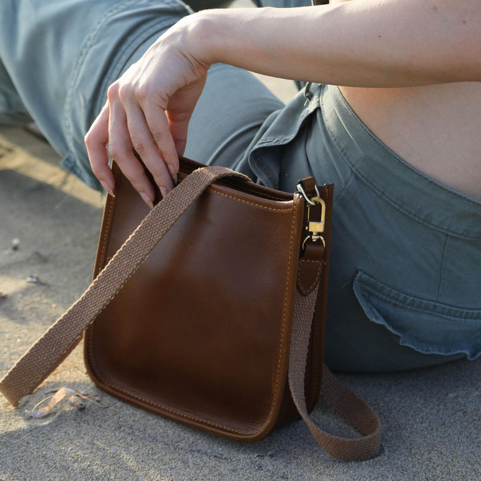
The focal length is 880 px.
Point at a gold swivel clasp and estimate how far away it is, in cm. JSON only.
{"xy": [314, 216], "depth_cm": 66.1}
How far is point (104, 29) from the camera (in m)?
0.864
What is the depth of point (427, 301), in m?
0.713
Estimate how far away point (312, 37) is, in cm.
62.1
